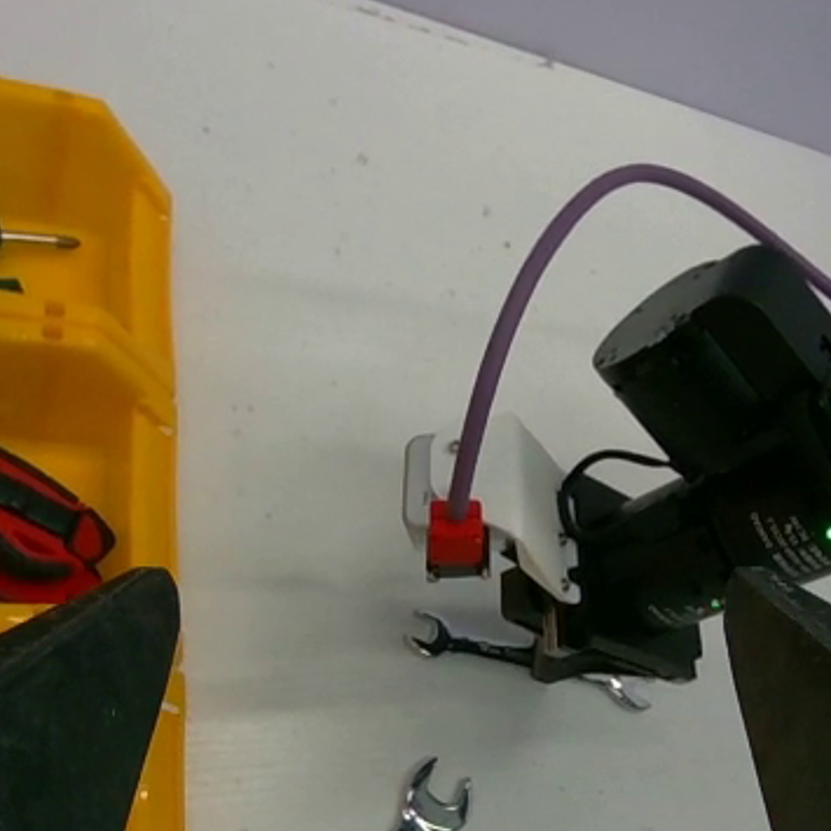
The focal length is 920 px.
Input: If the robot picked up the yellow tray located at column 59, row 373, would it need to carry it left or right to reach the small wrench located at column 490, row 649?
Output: Right
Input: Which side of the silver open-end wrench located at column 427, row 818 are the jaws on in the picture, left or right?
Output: Right
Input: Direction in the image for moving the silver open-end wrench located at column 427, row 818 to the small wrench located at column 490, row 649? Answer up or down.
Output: Up
